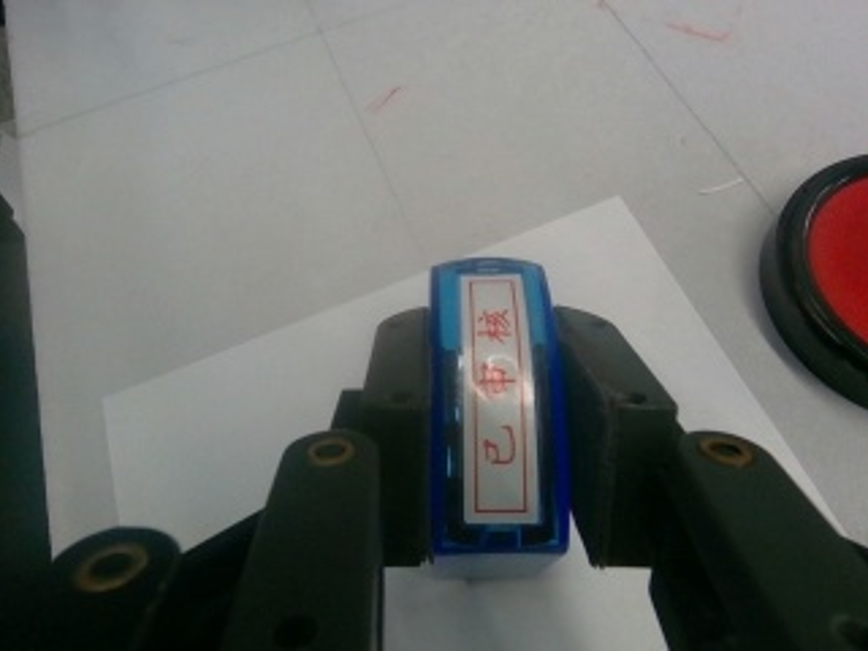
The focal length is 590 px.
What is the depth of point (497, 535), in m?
0.084
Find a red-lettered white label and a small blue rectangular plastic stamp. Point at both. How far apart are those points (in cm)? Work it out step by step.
Red-lettered white label: pixel (500, 427), depth ≈ 8.7 cm
Small blue rectangular plastic stamp: pixel (500, 505), depth ≈ 8.4 cm
Difference across the image ≈ 1.1 cm
Depth difference = 8.7 − 8.4 = 0.3 cm
Straight-line distance = √(difference across the image² + depth difference²) = √(1.1² + 0.3²) = 1.1 cm
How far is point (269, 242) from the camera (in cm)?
16.7
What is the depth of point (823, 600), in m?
0.049
